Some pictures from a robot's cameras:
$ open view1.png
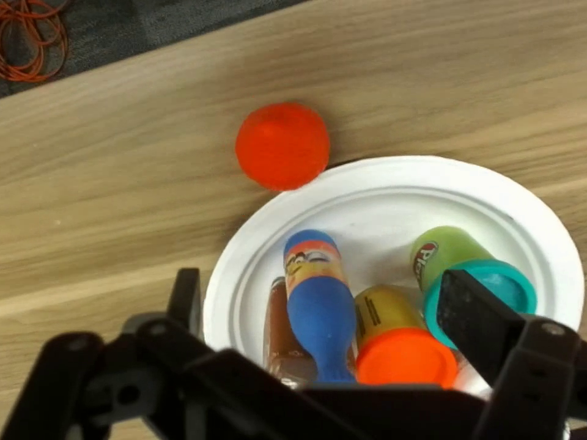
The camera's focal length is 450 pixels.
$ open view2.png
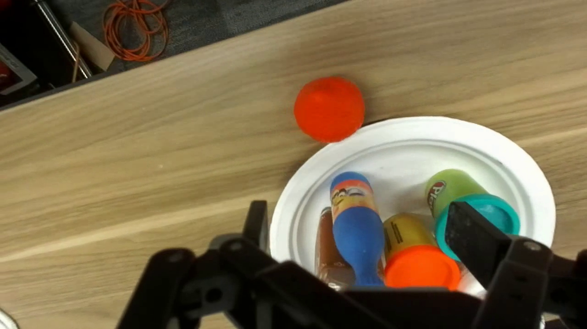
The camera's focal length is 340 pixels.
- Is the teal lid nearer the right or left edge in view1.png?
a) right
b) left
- a
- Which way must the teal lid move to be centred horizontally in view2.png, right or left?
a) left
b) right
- a
